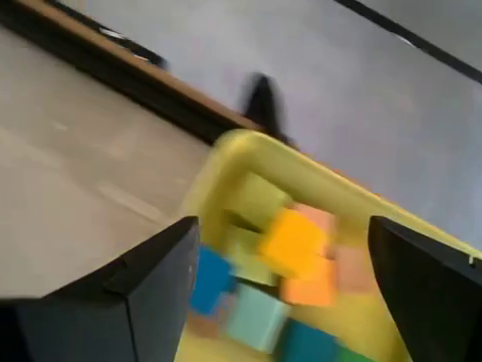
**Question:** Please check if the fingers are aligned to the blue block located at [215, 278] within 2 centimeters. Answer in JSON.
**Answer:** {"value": false}

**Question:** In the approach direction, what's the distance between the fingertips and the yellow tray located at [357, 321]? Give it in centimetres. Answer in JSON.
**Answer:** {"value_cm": 8.4}

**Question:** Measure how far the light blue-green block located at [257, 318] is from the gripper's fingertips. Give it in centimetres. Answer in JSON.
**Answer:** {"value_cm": 10.1}

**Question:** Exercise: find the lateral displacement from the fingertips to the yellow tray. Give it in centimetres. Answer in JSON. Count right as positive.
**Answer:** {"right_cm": 6.5}

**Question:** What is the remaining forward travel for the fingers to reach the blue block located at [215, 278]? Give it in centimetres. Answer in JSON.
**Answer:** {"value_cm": 4.4}

